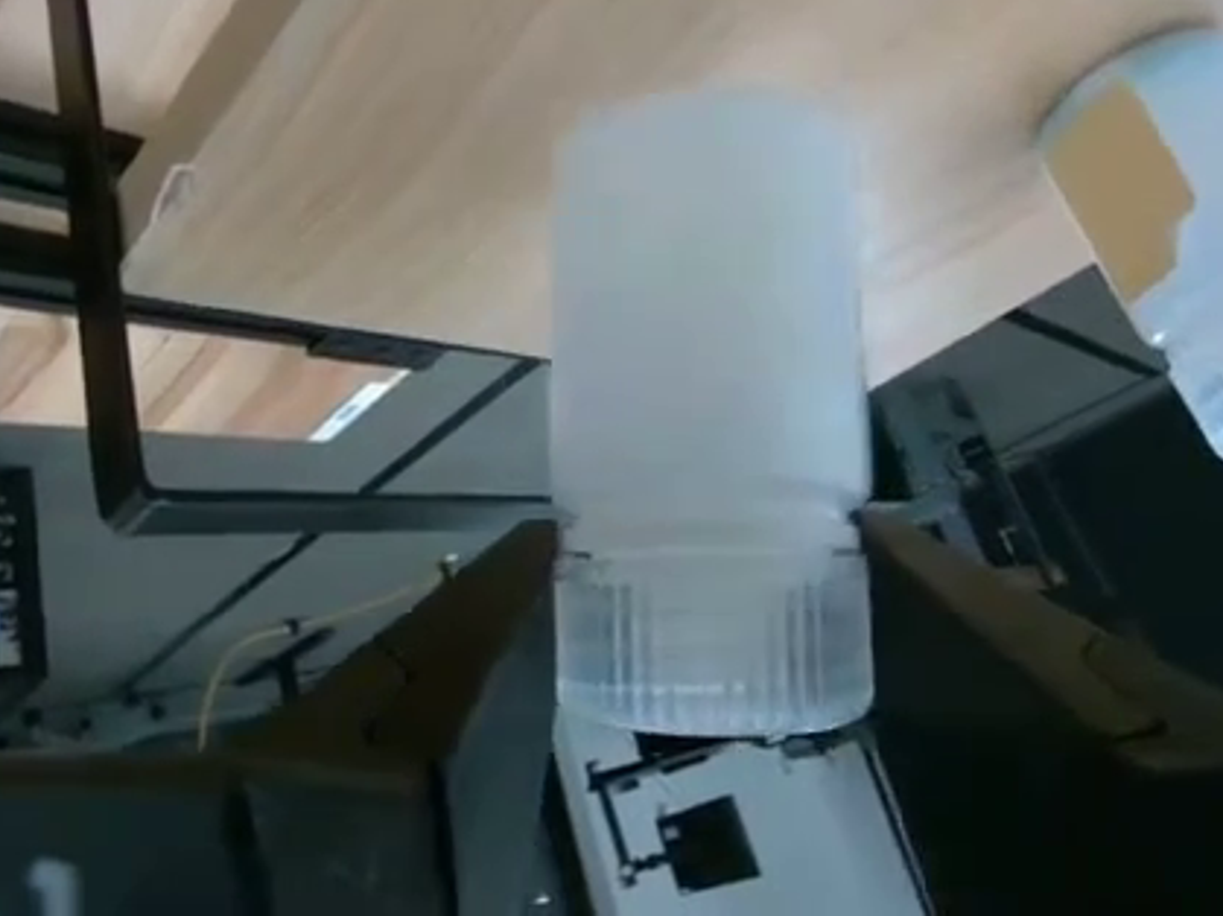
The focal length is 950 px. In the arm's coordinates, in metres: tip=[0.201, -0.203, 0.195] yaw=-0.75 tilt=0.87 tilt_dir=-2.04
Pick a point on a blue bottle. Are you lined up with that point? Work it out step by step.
Blue bottle: at (713, 392)
Going straight down, the gripper lands at: (550, 154)
Error right in the image ≈ 0.005 m
Error up in the image ≈ 0.015 m (measured in the arm's xy plane; from this camera angle, the point appears below the landing spot)
Image right, in the arm's axes = (cos(yaw), sin(yaw)) = (cos(-0.75), sin(-0.75)) = (0.732, -0.682)
Image up, in the arm's axes = (-sin(yaw), cos(yaw)) = (0.682, 0.732)
Move = error right × image right + error up × image up = 0.005 × (0.732, -0.682) + 0.015 × (0.682, 0.732) = (0.014, 0.008) m
Target = tip + move = (0.201, -0.203) + (0.014, 0.008) = (0.215, -0.195) m
Distance to move = √(0.014² + 0.008²) = 0.016 m
Lined up (within 0.02 m)? 0.016 < 0.02, so yes
